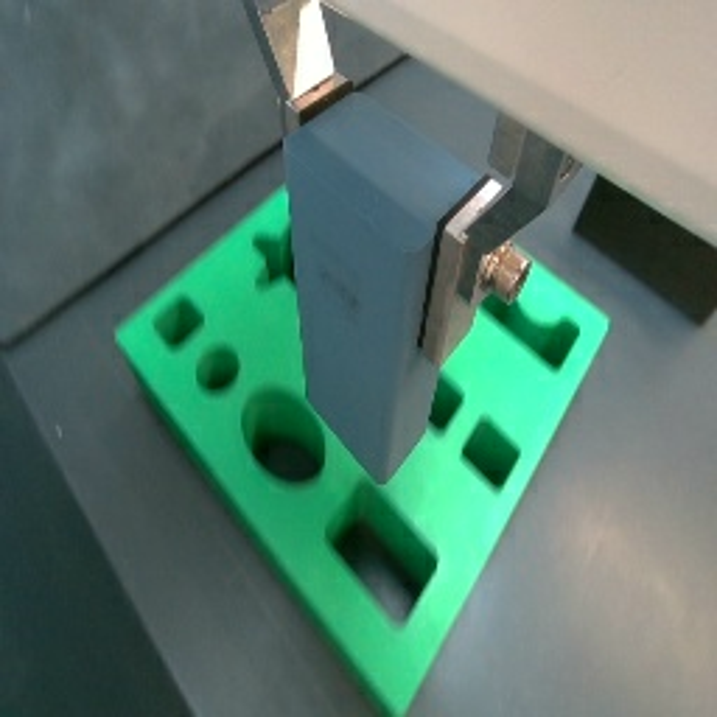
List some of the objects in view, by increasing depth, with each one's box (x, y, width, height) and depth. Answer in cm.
green shape sorting board: [118, 190, 490, 524], 26.2 cm
black block: [574, 176, 143, 146], 34.7 cm

